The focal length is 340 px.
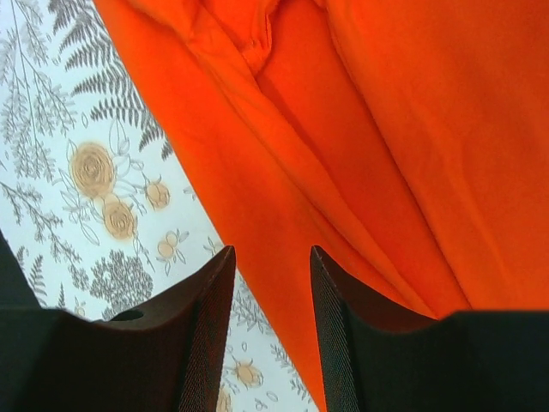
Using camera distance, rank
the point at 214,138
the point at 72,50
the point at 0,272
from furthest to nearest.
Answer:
the point at 0,272, the point at 72,50, the point at 214,138

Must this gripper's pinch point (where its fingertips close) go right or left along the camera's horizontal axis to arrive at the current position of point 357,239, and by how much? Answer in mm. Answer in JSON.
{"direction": "right", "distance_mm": 46}

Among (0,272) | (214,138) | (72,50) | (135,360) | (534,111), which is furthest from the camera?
(0,272)

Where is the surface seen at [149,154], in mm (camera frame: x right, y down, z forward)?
(-85, -37, 228)

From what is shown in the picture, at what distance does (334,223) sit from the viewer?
186 millimetres

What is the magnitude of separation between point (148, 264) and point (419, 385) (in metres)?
0.23

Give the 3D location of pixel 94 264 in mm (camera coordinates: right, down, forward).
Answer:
(-138, 42, 257)

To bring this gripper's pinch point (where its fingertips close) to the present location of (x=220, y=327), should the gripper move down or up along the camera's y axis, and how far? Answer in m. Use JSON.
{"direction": "down", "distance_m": 0.019}

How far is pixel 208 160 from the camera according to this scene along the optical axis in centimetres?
20.9

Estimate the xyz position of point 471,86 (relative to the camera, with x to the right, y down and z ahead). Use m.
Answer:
(0.097, -0.061, 0.164)

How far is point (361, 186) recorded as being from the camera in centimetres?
18.8

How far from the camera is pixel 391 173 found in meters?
0.18

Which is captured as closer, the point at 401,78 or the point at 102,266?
the point at 401,78

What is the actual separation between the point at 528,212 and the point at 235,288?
17.2 cm

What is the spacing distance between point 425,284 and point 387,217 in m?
0.04

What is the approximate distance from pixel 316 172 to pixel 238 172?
0.162ft

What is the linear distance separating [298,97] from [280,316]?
13.4 cm

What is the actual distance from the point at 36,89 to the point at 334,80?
8.63 inches

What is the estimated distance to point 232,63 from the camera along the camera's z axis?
18.0 centimetres

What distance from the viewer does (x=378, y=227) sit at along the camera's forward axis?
18.9 cm

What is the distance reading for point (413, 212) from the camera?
0.18m

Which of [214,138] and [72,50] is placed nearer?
[214,138]

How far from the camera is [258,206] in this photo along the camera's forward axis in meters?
0.21

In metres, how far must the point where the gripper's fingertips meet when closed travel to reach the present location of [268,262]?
0.06

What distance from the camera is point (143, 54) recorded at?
199mm

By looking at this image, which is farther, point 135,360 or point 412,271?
point 412,271

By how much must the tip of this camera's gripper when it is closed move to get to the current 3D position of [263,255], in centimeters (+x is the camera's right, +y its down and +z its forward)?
(-0.5, 0.9, 6.0)
